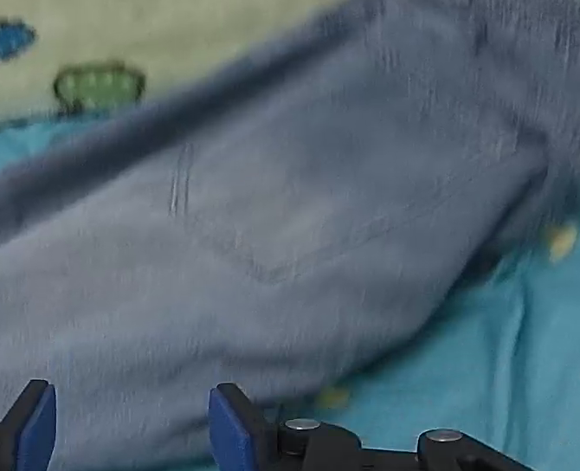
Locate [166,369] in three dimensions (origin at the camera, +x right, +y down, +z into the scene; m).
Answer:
(-0.049, 0.054, 0.254)

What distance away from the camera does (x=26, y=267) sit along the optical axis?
11.81 inches

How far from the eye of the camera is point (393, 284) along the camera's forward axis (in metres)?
0.27

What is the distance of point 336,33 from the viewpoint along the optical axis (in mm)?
414

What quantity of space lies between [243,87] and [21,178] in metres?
0.15

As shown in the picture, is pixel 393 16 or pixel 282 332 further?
pixel 393 16

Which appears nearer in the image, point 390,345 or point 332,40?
point 390,345

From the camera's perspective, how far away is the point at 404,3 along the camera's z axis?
16.36 inches

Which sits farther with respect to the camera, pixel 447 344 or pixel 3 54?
pixel 3 54

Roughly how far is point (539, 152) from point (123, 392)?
0.21 m

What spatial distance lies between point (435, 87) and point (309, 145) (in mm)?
77

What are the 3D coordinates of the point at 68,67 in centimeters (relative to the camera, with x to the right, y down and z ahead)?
(-16.3, -12.9, 45.6)

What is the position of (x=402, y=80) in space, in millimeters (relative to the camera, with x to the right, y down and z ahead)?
(65, -85, 352)

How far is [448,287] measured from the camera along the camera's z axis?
0.27 m

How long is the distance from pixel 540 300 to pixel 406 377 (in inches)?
2.74

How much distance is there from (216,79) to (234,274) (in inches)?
6.01

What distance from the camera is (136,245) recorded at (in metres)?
0.31

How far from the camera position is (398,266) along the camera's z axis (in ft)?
0.89

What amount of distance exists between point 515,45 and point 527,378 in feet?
0.61

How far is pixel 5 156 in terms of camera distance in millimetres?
441

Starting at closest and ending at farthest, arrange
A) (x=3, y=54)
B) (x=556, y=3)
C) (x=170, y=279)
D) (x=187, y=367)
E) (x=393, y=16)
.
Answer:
(x=187, y=367), (x=170, y=279), (x=556, y=3), (x=393, y=16), (x=3, y=54)

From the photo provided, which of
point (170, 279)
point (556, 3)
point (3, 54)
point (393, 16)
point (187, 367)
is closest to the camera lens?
point (187, 367)

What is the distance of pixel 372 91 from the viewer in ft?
1.16
